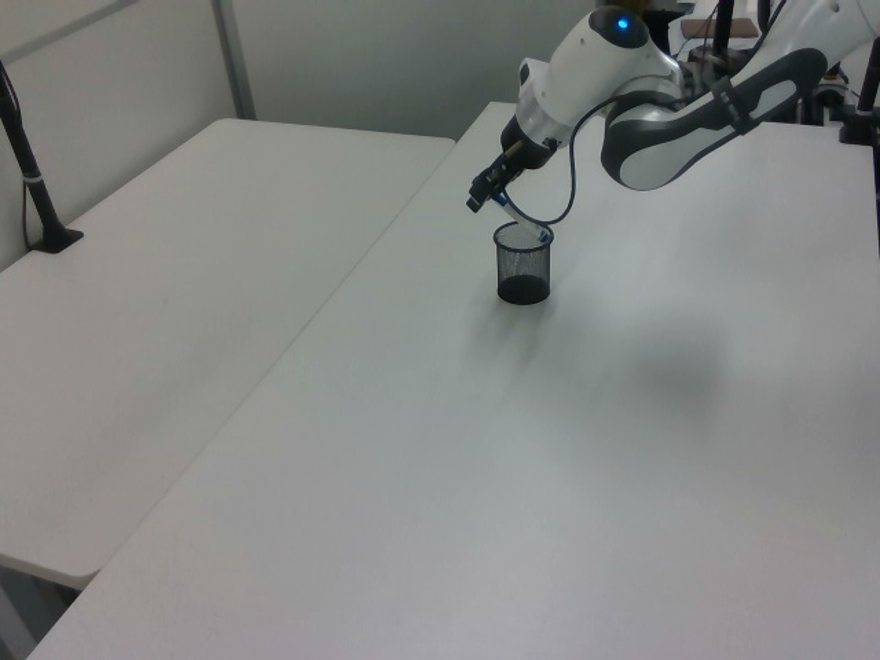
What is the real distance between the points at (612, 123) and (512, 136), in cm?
15.2
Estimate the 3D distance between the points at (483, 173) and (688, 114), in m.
0.29
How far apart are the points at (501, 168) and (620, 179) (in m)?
0.19
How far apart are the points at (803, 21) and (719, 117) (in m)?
0.12
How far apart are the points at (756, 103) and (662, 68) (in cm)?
13.5
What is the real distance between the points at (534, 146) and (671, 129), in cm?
20.2
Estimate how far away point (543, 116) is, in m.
1.04
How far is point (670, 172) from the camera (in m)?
0.98
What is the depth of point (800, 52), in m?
0.87
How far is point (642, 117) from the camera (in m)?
0.97
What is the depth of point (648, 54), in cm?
97.4
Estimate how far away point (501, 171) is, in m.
1.14
